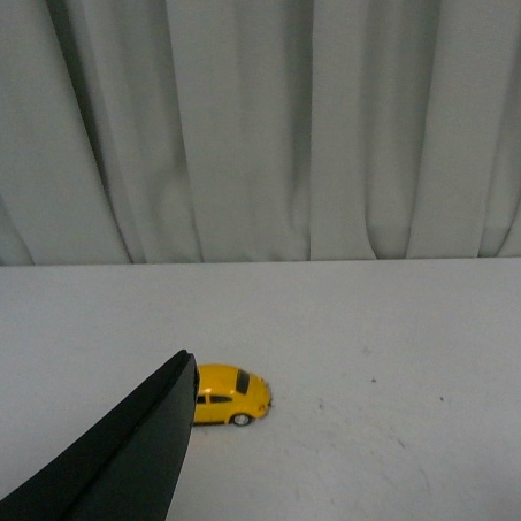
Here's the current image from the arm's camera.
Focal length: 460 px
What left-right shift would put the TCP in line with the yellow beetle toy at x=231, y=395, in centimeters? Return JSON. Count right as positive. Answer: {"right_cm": -8.0}
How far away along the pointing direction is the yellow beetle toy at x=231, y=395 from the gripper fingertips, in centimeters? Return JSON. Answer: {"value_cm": 17.2}
